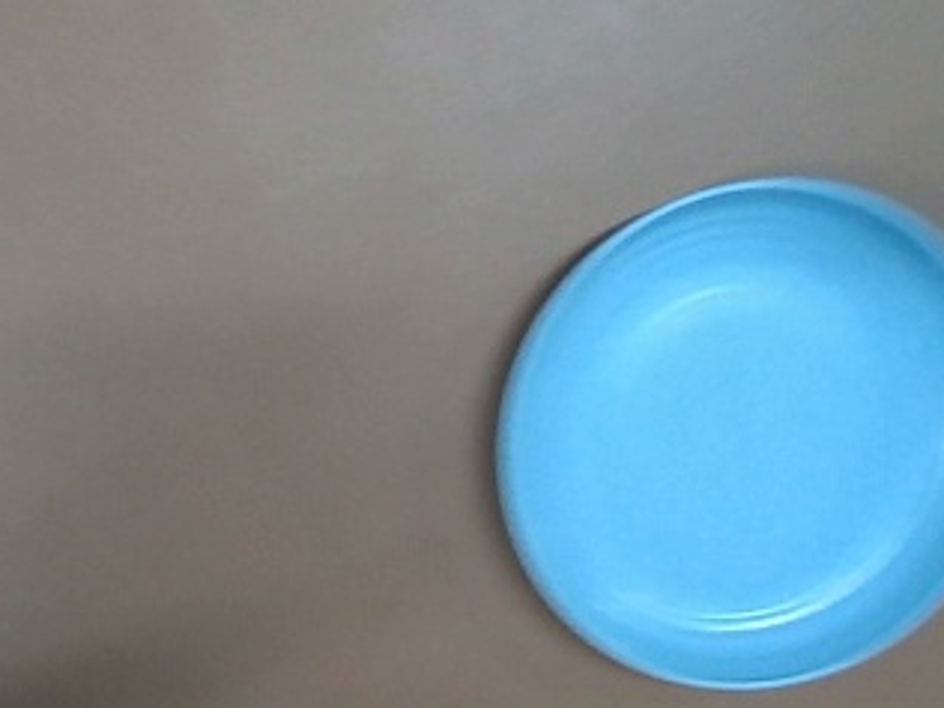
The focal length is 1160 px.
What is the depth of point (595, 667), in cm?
47.7
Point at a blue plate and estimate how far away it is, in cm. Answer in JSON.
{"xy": [766, 404], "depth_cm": 45.4}
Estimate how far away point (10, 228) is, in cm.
43.5
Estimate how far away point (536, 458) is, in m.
0.443
